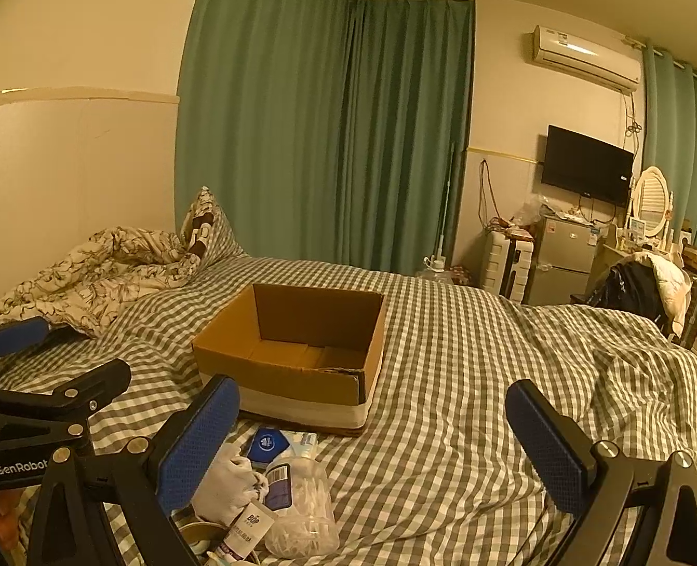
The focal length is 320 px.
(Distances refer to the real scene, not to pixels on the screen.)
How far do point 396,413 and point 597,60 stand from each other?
2.572m

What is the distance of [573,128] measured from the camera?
5.512 ft

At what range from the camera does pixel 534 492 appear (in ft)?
0.872

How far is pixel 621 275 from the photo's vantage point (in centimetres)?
100.6

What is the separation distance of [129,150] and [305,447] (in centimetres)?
85.6

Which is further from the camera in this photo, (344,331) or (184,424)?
(344,331)

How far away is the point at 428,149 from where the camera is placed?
2.168 m

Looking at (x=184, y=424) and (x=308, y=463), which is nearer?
(x=184, y=424)

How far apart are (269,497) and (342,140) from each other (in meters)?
2.391

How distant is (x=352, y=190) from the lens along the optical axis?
7.876 feet

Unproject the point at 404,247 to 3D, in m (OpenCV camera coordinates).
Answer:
(0.426, -0.269, 2.401)

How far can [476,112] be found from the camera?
1.936 meters

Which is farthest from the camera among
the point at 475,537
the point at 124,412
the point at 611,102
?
the point at 611,102

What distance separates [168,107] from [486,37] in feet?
7.350

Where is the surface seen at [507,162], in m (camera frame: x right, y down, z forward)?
(1.106, -0.860, 1.954)

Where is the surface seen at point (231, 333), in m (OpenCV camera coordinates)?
(-0.174, 0.074, 0.450)

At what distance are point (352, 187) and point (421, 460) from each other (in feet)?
7.477

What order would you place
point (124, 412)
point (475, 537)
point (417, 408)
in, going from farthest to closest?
1. point (417, 408)
2. point (124, 412)
3. point (475, 537)

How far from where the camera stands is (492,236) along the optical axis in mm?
1808

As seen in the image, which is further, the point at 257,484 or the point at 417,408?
the point at 417,408

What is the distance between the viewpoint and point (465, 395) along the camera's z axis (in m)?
0.421

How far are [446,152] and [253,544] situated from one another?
241.1cm

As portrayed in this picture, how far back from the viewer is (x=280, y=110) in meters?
1.422
